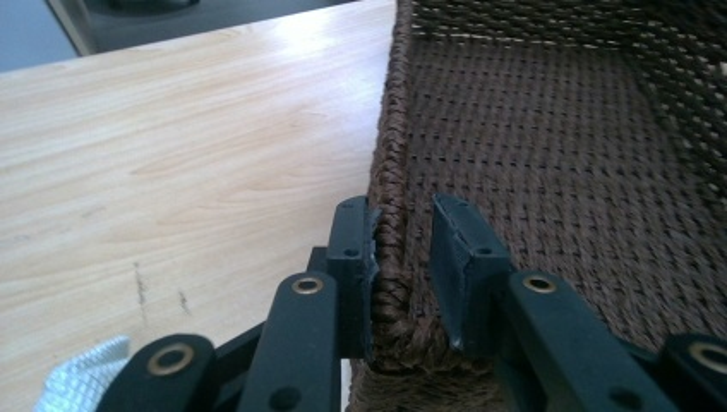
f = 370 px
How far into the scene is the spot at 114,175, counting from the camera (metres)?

0.268 metres.

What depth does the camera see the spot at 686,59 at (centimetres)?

31.6 centimetres.

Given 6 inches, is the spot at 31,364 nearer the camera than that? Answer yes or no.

No.

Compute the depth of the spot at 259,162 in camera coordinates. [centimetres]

28.4 centimetres.

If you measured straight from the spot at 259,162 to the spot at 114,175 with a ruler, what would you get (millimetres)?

104 millimetres.

